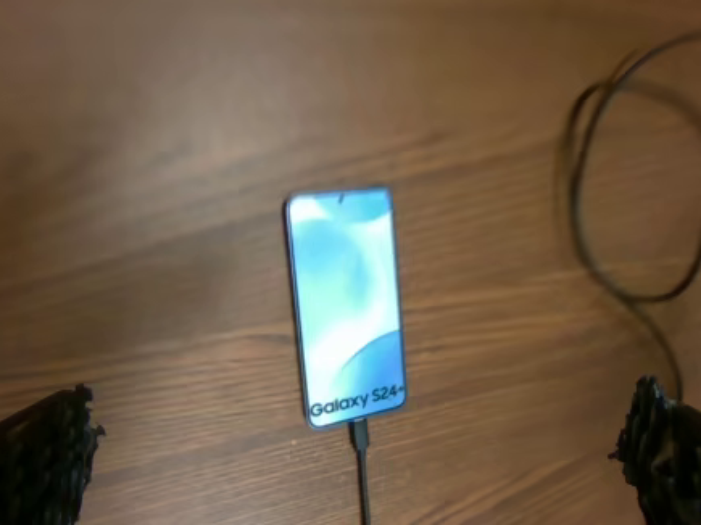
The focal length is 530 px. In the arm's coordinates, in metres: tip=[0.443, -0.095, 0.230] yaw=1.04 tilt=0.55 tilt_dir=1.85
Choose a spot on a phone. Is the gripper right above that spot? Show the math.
Phone: pixel (335, 219)
Going straight down, the gripper lands at: (185, 264)
Offset right in the picture ≈ 0.096 m
Offset up in the picture ≈ 0.028 m
Picture right, in the arm's axes = (cos(yaw), sin(yaw)) = (cos(1.04), sin(1.04)) = (0.506, 0.862)
Picture up, in the arm's axes = (-sin(yaw), cos(yaw)) = (-0.862, 0.506)
Move = offset right * picture right + offset up * picture up = 0.096 * (0.506, 0.862) + 0.028 * (-0.862, 0.506) = (0.024, 0.097) m
Target = tip + move = (0.443, -0.095) + (0.024, 0.097) = (0.467, 0.002) m
Distance to move = sqrt(0.024^2 + 0.097^2) = 0.100 m
Lined up (within 0.02 m)? 0.100 >= 0.02, so no
